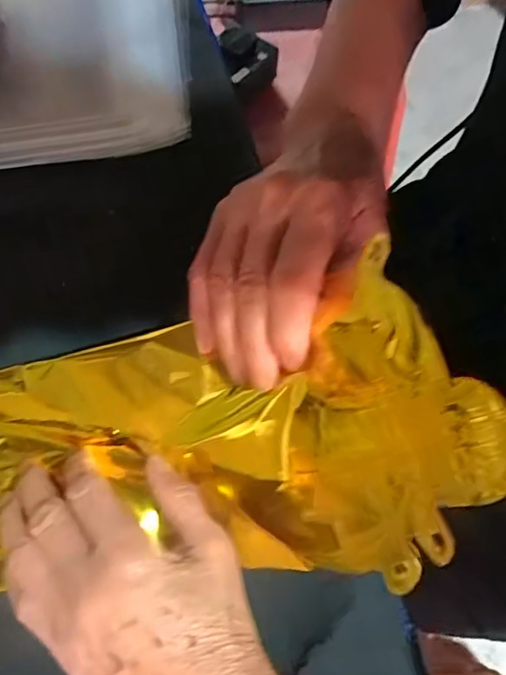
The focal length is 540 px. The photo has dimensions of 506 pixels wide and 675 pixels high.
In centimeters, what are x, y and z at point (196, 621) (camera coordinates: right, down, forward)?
(-2.7, 12.9, 24.0)

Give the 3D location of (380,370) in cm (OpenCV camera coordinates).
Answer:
(4.8, 1.4, 22.1)

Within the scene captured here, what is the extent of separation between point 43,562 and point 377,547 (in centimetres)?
15.8

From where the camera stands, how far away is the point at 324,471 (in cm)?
25.2

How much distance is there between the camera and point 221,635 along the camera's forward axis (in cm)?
24.0

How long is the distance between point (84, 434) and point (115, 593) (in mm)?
104

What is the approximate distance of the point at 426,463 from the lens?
202 mm

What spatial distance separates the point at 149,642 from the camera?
0.233m

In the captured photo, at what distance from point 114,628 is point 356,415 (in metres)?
0.143

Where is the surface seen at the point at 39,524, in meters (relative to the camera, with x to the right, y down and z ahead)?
(-0.109, 0.096, 0.260)

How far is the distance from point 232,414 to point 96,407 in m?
0.084

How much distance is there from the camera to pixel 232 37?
675mm

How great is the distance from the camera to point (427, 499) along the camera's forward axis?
0.201m

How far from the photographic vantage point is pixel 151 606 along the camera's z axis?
0.236 meters

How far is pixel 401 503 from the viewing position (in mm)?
210

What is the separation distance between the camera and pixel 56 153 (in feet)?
1.204
